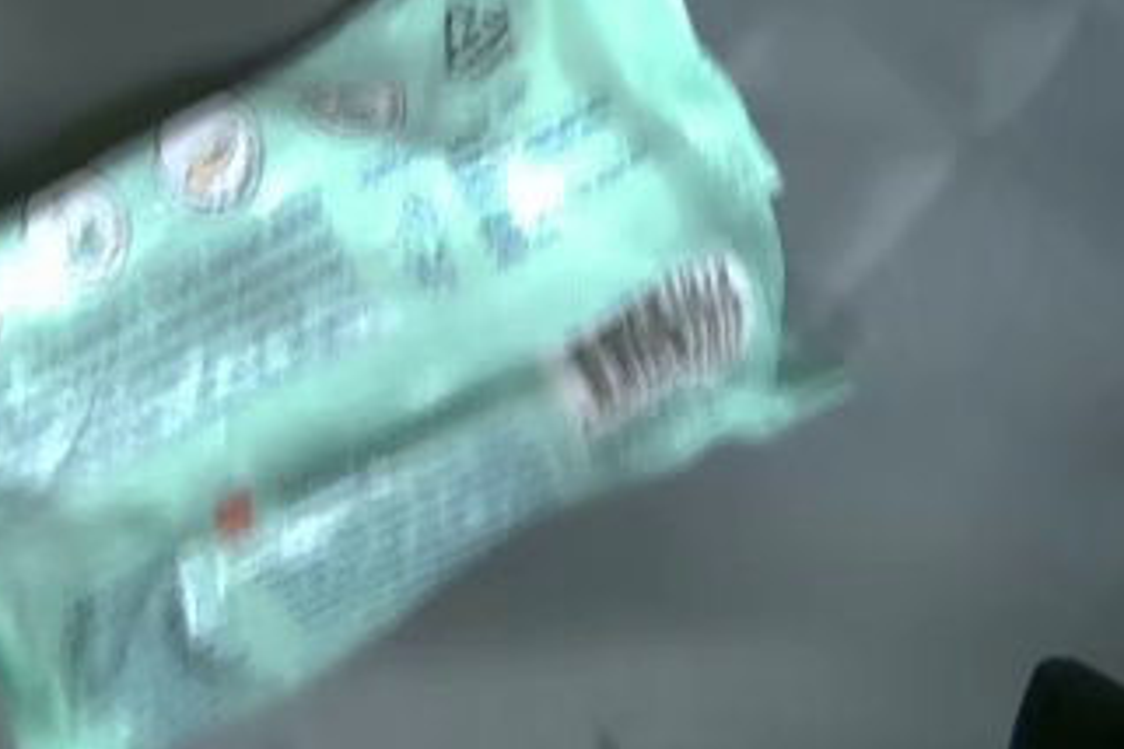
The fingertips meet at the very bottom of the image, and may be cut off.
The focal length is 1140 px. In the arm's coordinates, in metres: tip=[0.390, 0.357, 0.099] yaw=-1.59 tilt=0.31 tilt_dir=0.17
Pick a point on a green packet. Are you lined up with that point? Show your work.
Green packet: at (383, 313)
Spot straight below the gripper: (416, 526)
Offset right in the picture ≈ -0.005 m
Offset up in the picture ≈ 0.028 m
Picture right, in the arm's axes = (cos(yaw), sin(yaw)) = (cos(-1.59), sin(-1.59)) = (-0.019, -1.000)
Picture up, in the arm's axes = (-sin(yaw), cos(yaw)) = (1.000, -0.019)
Move = offset right × picture right + offset up × picture up = -0.005 × (-0.019, -1.000) + 0.028 × (1.000, -0.019) = (0.028, 0.004) m
Goal = tip + move = (0.390, 0.357) + (0.028, 0.004) = (0.418, 0.361) m
Distance to move = √(0.028² + 0.004²) = 0.028 m
Lined up (within 0.02 m)? 0.028 ≥ 0.02, so no
